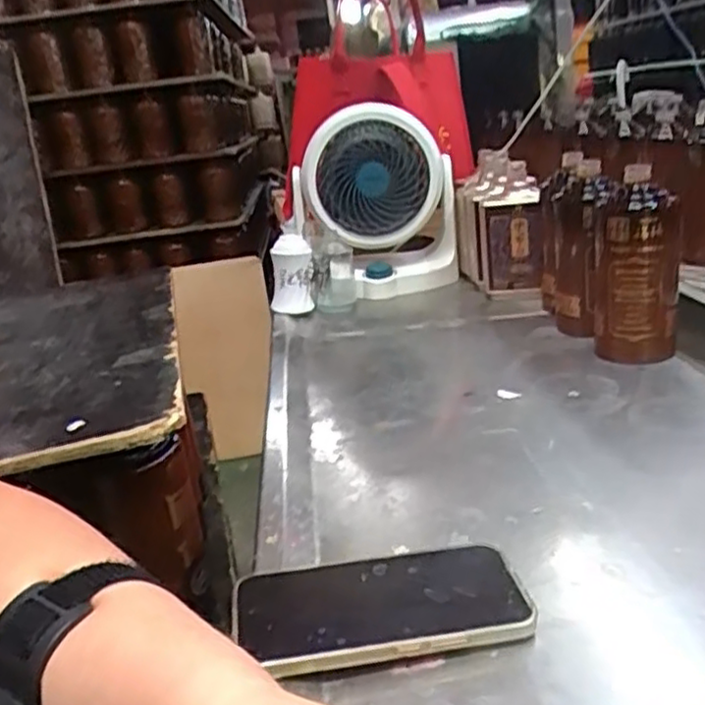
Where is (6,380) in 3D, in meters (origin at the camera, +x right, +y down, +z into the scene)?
(-0.302, 0.024, 0.622)

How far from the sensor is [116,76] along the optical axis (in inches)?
66.13

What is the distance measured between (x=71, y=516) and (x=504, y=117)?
4.631ft

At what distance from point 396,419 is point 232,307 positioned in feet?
4.039

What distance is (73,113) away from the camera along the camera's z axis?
171.8cm

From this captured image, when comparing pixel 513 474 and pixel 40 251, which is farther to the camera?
pixel 40 251

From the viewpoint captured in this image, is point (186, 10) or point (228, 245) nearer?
point (186, 10)

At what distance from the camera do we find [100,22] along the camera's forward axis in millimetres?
1640

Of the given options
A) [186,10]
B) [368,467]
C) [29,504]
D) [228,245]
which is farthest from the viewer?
[228,245]

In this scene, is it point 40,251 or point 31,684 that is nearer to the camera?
point 31,684

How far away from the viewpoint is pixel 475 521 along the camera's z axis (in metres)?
0.478

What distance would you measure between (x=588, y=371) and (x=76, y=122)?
1485 mm

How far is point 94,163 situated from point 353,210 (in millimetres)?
1021

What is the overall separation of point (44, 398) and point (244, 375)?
1267mm

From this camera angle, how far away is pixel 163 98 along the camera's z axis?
1679mm

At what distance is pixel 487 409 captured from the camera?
65.2 cm

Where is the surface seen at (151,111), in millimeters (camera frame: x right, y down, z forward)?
(-475, -571, 1685)

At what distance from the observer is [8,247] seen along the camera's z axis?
1.661 meters

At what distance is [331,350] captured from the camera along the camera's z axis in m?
0.862

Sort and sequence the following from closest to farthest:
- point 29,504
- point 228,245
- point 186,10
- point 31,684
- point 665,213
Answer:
point 31,684 < point 29,504 < point 665,213 < point 186,10 < point 228,245

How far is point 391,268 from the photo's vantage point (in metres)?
1.017

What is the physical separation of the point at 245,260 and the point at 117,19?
24.41 inches

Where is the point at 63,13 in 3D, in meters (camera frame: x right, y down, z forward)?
(-0.660, -0.775, 1.625)
